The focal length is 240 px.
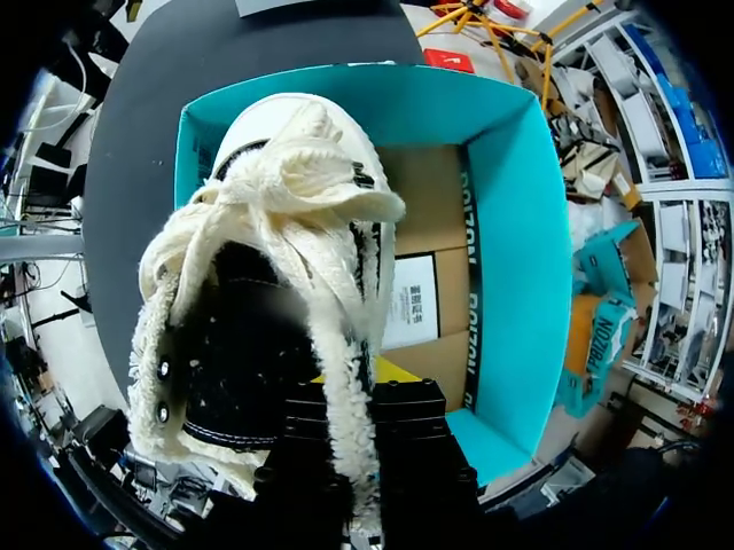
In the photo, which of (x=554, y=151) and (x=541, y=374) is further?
(x=541, y=374)

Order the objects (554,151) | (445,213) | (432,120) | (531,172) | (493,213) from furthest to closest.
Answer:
1. (445,213)
2. (493,213)
3. (432,120)
4. (531,172)
5. (554,151)

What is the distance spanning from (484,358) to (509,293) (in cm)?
10.0

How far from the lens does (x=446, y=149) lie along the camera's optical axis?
278 millimetres

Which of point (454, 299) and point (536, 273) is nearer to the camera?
point (536, 273)

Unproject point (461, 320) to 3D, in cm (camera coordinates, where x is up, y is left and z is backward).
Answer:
(-6.5, -12.6, -30.6)

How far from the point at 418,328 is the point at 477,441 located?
0.187 meters

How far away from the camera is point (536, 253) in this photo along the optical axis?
0.186 metres

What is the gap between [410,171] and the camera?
277 mm

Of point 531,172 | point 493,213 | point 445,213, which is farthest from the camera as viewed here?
point 445,213

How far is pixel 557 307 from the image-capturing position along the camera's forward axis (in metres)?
0.165

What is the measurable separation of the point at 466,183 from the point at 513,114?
4.53 inches

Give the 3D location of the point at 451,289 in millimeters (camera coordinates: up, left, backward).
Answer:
(-22, -107, -300)

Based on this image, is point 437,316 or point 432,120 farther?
point 437,316

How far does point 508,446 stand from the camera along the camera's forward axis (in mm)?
213

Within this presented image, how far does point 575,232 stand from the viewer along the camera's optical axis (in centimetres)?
30.4

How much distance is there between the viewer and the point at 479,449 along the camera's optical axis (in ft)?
0.743

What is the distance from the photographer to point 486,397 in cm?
26.9

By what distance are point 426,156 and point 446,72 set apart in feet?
0.506

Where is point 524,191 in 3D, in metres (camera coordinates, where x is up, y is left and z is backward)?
(0.076, -0.149, -0.187)

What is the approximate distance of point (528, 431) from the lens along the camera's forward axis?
189 millimetres

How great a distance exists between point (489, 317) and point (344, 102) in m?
0.272

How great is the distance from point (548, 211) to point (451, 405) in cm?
30.0
